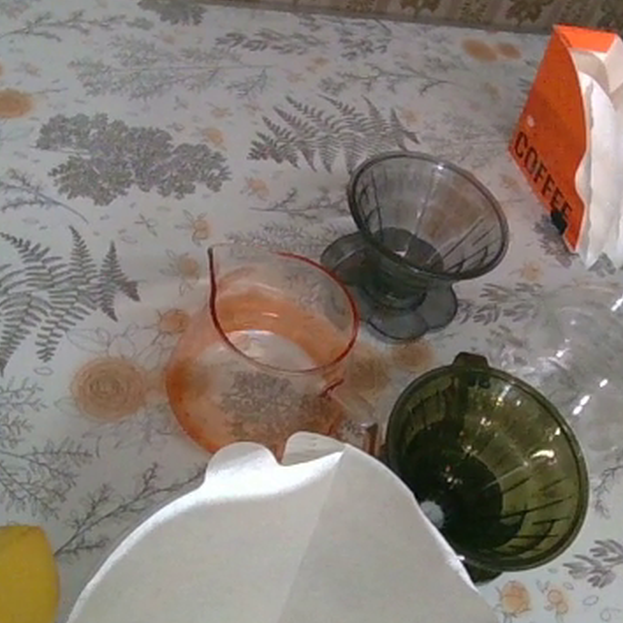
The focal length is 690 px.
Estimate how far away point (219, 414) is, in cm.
38.2
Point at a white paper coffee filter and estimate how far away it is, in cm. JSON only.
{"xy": [270, 592], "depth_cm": 19.2}
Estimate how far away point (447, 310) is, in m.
0.480
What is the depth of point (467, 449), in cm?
38.7
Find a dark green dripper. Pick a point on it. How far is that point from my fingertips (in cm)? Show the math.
Where the fingertips would meet: at (394, 552), depth ≈ 9.4 cm
Dark green dripper: at (490, 460), depth ≈ 38.5 cm
Forward = object depth - fingertip depth = 38.5 - 9.4 = 29.1 cm
Right of the fingertips ≈ 6.0 cm
Down from the fingertips ≈ 5.4 cm
Total distance = sqrt(forward^2 + right^2 + down^2) = sqrt(29.1^2 + 6.0^2 + 5.4^2) = 30.2 cm
